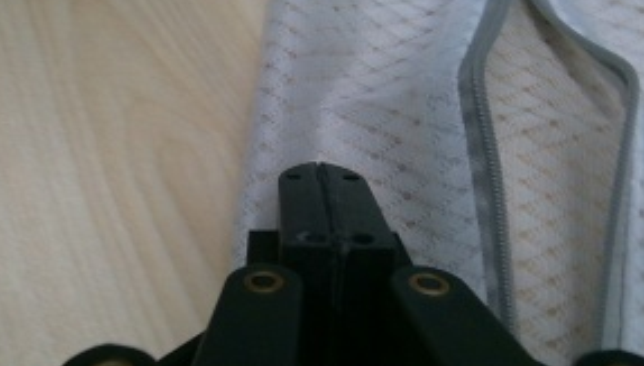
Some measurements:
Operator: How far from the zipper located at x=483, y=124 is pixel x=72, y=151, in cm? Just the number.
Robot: 10.1
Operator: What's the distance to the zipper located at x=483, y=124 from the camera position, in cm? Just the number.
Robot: 12.4
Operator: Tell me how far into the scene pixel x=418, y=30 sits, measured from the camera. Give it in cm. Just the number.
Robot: 13.4
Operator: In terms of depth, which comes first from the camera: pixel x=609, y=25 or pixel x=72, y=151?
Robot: pixel x=72, y=151
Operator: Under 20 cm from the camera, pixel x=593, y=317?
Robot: yes
